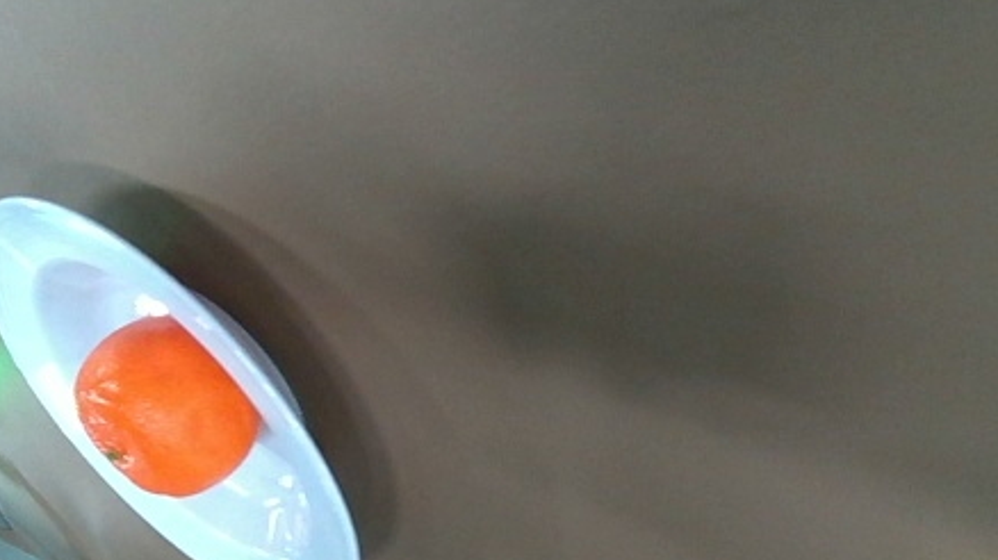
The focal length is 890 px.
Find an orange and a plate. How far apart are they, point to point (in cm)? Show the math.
Orange: at (160, 406), depth: about 32.7 cm
Plate: at (64, 281), depth: about 37.5 cm
Offset across the image: about 7.8 cm
Depth offset = 37.5 - 32.7 = 4.8 cm
Straight-line distance = sqrt(offset across the image^2 + depth offset^2) = sqrt(7.8^2 + 4.8^2) = 9.2 cm
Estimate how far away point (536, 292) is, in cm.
24.2
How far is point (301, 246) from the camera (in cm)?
29.5
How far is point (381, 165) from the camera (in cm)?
24.8
